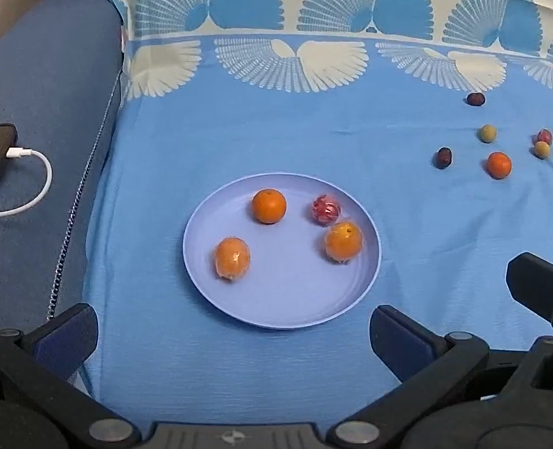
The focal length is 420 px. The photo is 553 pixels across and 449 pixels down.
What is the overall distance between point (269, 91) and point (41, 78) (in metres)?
0.35

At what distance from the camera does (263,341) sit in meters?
0.37

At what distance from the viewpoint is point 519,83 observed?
0.69m

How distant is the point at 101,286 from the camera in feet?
1.27

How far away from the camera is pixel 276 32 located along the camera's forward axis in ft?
2.32

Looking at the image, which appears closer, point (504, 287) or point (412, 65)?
point (504, 287)

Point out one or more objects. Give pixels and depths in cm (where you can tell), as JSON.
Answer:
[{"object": "bright blue cloth", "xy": [305, 124], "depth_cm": 59.0}, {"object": "white cable", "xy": [49, 177]}, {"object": "pale lilac-blue plate", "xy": [339, 310], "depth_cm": 38.7}]

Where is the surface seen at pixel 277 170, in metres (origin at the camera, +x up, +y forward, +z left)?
(0.068, 0.527, -0.002)

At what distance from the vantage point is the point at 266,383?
347 mm

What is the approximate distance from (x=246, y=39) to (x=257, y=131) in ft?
0.78

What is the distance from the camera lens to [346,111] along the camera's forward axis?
0.61 metres

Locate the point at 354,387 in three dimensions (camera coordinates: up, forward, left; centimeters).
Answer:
(-14.2, 34.3, -7.0)

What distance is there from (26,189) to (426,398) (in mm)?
344

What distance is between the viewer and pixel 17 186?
30.5 centimetres

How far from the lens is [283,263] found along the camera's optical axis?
0.43 m

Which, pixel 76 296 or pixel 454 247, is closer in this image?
pixel 76 296

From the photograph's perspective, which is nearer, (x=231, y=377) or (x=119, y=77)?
(x=231, y=377)

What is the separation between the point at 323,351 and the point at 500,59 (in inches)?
28.92
